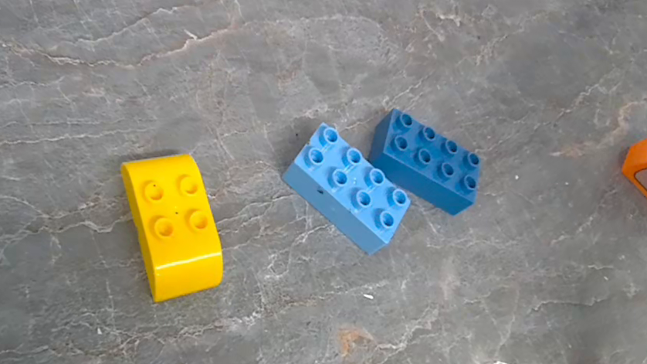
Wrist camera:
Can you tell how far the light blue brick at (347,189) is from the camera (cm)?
It's 27.1 cm away.

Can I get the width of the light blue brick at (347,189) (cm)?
I'd say 3.6 cm.

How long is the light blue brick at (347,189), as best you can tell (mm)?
My estimate is 64 mm.

